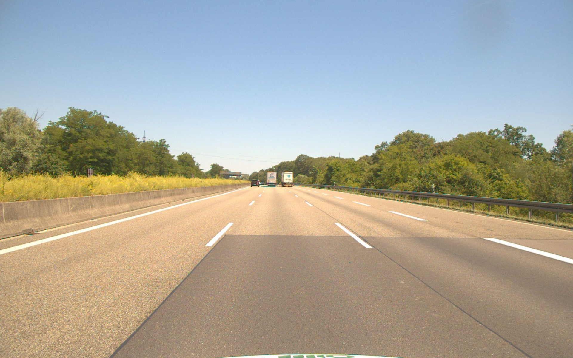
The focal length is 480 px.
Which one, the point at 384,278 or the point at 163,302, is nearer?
the point at 163,302

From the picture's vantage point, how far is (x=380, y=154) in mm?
56165

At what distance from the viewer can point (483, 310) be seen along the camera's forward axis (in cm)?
574

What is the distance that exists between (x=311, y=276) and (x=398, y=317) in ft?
7.91

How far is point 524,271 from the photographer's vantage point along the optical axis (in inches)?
329

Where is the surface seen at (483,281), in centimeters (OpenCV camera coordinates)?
(299, 156, 750)

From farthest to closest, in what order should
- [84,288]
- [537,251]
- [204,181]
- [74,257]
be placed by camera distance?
[204,181] > [537,251] > [74,257] > [84,288]

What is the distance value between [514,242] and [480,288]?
649 centimetres

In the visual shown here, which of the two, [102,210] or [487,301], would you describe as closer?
[487,301]

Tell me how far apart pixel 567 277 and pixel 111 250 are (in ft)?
28.2

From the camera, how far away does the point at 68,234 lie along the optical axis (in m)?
13.0

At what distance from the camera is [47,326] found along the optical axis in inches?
195

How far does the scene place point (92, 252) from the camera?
32.3 feet

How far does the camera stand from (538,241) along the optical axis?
12.7 metres

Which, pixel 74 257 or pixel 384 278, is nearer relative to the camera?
pixel 384 278

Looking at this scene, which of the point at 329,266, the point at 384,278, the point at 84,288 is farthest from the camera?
the point at 329,266

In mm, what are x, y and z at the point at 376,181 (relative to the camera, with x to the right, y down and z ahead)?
(11252, 738, 63700)

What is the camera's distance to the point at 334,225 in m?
16.3

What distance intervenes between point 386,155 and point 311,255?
4709 cm

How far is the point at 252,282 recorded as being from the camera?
7150mm

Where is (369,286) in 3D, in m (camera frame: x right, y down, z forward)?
(1.12, 1.52, 6.93)

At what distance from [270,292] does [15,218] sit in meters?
9.48

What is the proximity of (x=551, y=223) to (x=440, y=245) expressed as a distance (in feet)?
29.6
